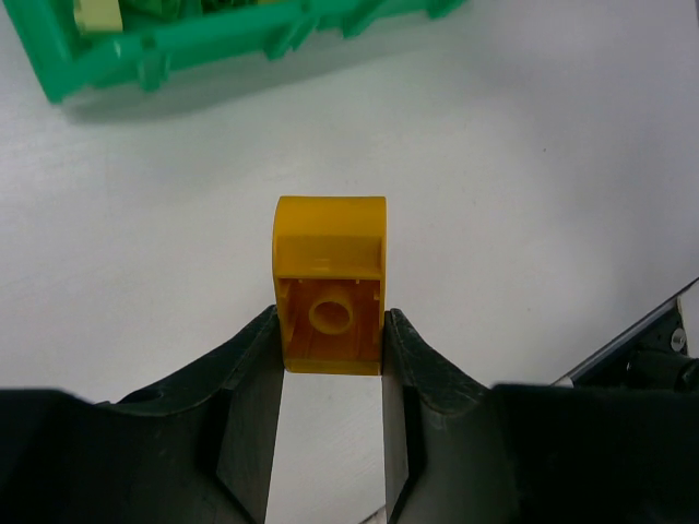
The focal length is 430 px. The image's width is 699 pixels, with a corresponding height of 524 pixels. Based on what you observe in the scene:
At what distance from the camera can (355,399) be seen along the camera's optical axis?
14.28 inches

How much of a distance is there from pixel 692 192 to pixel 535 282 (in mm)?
289

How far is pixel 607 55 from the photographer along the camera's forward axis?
456mm

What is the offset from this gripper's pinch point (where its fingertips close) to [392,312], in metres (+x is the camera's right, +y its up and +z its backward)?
(0.021, 0.003, 0.012)

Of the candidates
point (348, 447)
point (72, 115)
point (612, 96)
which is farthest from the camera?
point (612, 96)

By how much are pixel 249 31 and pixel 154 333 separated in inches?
7.94

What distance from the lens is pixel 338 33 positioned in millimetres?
330

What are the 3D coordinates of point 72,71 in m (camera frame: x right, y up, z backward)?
(-0.142, 0.103, -0.220)

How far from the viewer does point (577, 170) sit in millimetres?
450

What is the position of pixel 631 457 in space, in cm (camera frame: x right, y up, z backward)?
(2.1, -1.4, -3.1)

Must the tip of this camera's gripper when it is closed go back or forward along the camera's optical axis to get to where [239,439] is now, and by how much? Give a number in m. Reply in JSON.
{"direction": "back", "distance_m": 0.064}

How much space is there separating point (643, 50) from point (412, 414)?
0.590m

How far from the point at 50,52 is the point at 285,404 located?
0.272m

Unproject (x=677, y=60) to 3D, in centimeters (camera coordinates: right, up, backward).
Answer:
(39.7, 24.8, -50.4)

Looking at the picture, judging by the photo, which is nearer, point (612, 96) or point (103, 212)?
point (103, 212)

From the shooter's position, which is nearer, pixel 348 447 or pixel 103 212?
pixel 103 212

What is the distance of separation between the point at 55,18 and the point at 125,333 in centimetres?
18.7

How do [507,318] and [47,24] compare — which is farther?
[507,318]

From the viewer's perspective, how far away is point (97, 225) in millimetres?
275

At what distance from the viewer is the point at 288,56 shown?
0.316 metres

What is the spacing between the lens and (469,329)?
407 millimetres

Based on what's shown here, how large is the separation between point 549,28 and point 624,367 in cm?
38.2

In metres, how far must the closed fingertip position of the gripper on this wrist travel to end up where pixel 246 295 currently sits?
0.182

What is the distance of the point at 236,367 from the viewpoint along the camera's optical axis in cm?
9.1

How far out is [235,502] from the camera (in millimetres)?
83

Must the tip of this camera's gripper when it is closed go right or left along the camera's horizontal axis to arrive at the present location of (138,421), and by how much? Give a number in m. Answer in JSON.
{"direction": "left", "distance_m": 0.016}

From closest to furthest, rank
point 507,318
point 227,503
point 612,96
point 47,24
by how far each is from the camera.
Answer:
point 227,503
point 47,24
point 507,318
point 612,96
